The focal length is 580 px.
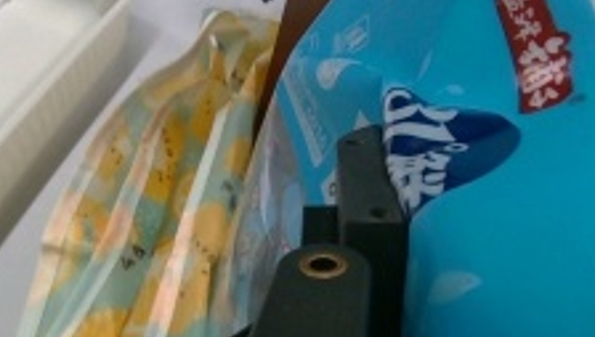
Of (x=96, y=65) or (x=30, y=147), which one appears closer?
(x=30, y=147)

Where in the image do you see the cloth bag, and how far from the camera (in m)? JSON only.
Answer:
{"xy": [142, 234], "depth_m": 0.218}

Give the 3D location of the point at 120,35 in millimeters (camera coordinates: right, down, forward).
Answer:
(-97, -73, 325)

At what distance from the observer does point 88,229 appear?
218 mm

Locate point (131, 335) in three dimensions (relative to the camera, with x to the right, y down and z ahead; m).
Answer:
(-0.055, 0.056, 0.196)

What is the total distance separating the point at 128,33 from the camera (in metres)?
0.347

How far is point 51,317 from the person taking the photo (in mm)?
200

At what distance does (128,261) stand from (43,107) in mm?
100

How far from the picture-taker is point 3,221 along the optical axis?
262mm

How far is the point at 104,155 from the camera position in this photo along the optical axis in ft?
0.758

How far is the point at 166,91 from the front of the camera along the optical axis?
0.801 feet

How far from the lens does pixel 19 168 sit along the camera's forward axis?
0.269 m

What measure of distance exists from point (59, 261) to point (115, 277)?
22mm

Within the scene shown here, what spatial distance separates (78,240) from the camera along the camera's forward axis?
0.214 m

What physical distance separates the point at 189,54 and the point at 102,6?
0.108 m

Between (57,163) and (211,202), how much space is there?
11.2cm

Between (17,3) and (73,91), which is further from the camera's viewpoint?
(17,3)
